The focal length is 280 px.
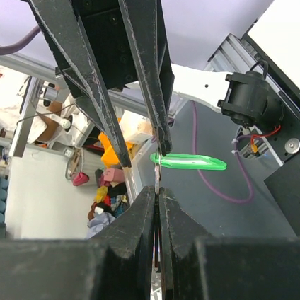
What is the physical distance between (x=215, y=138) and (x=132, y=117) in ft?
1.091

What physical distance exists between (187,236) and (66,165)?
9.632 feet

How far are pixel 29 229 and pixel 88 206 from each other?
1.895ft

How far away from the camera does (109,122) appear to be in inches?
5.33

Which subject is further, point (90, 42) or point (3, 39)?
point (3, 39)

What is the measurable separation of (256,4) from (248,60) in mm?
155

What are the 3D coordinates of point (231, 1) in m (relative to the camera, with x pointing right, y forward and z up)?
(0.197, 0.671, 0.359)

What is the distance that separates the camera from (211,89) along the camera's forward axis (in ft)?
1.592

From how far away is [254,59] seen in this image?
2.136ft

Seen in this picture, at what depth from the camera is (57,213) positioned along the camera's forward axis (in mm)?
2466

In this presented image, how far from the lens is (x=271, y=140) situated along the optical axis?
54.7cm

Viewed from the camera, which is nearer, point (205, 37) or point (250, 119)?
point (250, 119)

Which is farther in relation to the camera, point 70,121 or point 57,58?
point 70,121

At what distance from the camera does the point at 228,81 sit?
0.474 m

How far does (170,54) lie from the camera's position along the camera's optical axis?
0.742m

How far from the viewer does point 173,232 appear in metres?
0.084

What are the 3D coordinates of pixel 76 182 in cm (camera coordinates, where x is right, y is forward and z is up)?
(-70.8, 270.3, -31.1)
